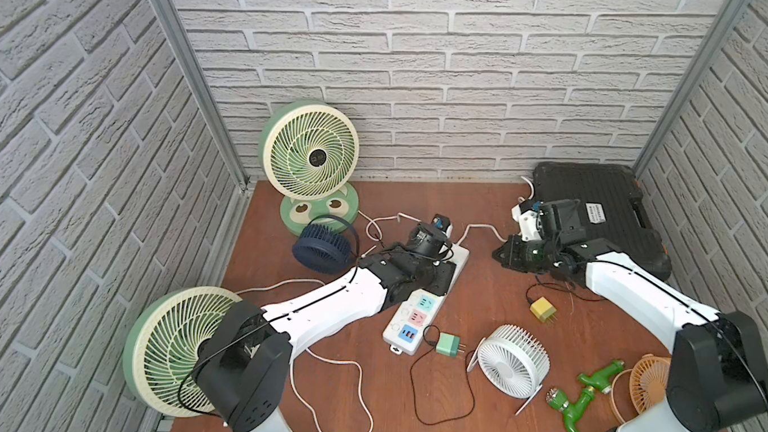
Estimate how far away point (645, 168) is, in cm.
118.7
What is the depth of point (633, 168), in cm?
120.3
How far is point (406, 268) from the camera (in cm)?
67.2
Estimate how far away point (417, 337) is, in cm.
89.5
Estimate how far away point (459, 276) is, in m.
1.015
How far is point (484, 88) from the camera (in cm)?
103.3
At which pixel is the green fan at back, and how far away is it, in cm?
(309, 148), 93.0 cm
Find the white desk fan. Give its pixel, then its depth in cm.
(512, 361), 76.7 cm
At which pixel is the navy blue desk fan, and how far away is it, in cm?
(321, 247), 92.9 cm
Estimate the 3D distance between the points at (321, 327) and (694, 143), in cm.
98.4
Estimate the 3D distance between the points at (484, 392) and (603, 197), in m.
0.604
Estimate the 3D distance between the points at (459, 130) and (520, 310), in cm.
50.4
